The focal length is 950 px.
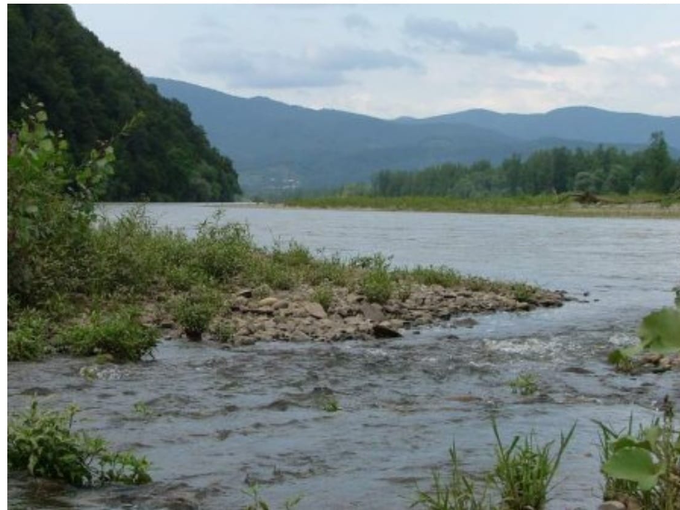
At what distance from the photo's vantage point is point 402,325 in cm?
1785

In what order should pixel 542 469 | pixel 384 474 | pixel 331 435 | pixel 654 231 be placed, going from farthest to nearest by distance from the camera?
pixel 654 231, pixel 331 435, pixel 384 474, pixel 542 469

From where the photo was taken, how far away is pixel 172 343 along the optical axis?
14.8m

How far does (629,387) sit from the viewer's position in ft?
39.7

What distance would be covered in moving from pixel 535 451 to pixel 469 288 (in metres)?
14.9

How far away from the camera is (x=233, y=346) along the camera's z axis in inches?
583

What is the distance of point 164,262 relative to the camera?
19.3m

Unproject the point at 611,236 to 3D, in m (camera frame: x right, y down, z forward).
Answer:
(14.85, -1.03, 51.71)

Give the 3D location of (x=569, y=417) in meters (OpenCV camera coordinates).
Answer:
(2.44, 1.73, 10.05)

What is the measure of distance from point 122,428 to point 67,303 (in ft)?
23.4

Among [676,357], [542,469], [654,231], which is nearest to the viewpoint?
[542,469]

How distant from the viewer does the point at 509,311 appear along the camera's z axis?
20.8 m

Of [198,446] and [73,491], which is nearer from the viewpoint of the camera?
[73,491]

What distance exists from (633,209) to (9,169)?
2806 inches

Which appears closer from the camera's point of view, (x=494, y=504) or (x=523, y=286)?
(x=494, y=504)

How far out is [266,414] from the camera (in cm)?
998

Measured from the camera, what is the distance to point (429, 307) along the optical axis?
19718 millimetres

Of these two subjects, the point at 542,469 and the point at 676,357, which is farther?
the point at 676,357

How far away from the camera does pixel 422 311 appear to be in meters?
19.2

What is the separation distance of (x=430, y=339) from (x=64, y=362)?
6.28m

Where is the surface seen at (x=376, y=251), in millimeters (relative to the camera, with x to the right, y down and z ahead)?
(1383, -139, 36145)

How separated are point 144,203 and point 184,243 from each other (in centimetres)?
312

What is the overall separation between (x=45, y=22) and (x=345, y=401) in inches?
2982
